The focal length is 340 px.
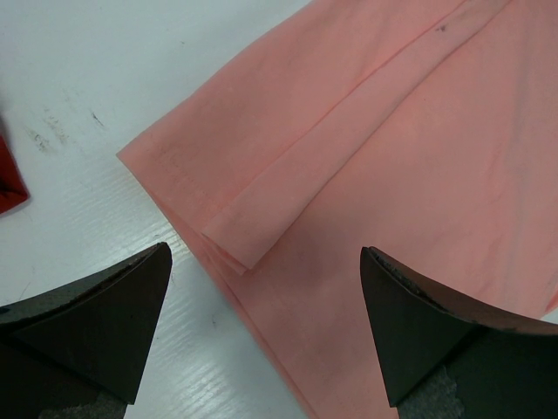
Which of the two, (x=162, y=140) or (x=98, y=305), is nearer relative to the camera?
(x=98, y=305)

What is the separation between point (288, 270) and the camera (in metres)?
0.233

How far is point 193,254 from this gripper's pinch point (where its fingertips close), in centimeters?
9.5

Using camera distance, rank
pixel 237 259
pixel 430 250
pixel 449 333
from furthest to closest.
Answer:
1. pixel 430 250
2. pixel 237 259
3. pixel 449 333

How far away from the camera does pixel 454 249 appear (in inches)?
9.74

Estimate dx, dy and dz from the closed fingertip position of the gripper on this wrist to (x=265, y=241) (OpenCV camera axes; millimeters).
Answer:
(-2, 2, 79)

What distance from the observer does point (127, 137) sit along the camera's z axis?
0.764ft

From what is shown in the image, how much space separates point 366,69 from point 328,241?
12.7cm

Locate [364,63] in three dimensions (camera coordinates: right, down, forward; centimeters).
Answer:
(6.3, -10.7, 24.5)

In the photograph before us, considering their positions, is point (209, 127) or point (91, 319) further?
point (209, 127)

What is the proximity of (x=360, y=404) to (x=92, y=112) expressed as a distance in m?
0.271

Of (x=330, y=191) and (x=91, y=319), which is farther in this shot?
(x=330, y=191)

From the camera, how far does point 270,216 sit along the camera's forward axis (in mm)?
231

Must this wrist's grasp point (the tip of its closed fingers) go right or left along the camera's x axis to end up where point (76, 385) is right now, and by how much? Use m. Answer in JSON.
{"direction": "left", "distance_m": 0.043}

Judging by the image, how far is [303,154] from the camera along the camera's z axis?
23.6cm

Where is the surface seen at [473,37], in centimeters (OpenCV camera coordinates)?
(15.3, -13.6, 26.4)

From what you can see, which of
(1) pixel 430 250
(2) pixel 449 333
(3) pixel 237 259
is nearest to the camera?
(2) pixel 449 333

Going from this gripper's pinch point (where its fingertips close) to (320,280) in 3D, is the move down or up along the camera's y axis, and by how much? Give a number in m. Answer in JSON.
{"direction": "down", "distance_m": 0.030}

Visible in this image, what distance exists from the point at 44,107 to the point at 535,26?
0.374 m

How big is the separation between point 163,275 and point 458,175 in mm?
221

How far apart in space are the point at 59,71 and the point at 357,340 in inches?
10.83

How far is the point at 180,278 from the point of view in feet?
0.747

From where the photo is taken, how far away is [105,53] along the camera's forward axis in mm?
236

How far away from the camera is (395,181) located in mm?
247

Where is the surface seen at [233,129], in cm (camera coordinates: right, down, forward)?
(-3.0, -5.6, 23.4)

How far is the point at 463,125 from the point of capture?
0.258 metres

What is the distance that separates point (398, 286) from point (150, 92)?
0.211 m
